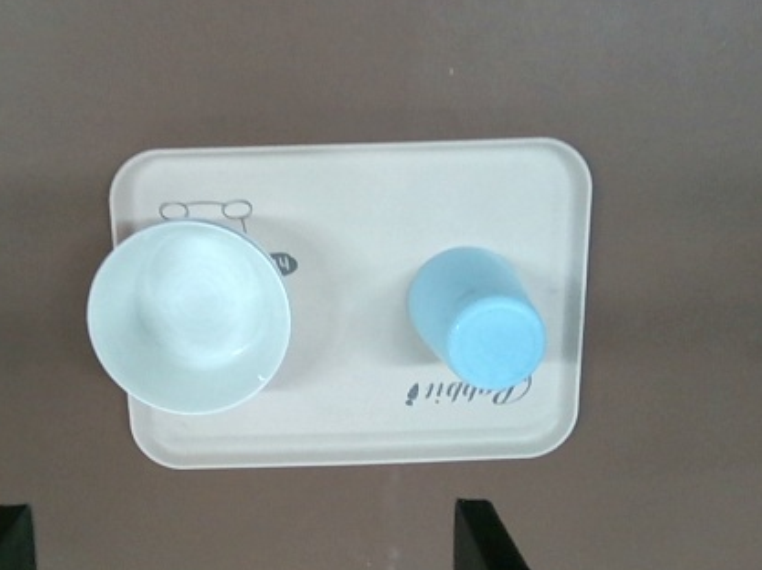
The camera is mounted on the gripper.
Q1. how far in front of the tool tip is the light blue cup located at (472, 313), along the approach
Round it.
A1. about 22 cm

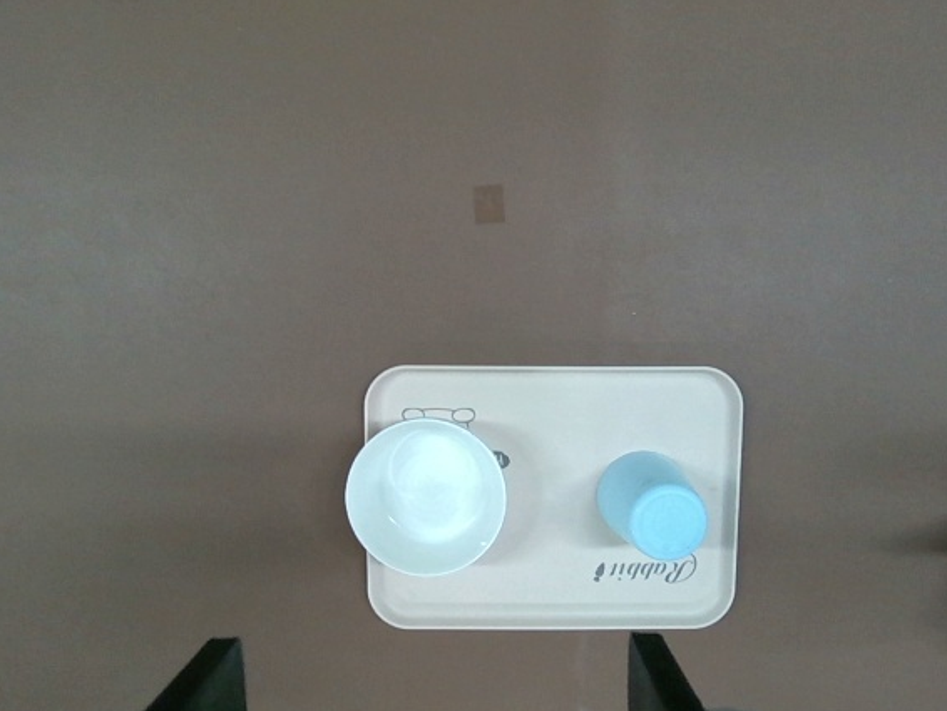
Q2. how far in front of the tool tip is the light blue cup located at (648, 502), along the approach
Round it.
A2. about 29 cm

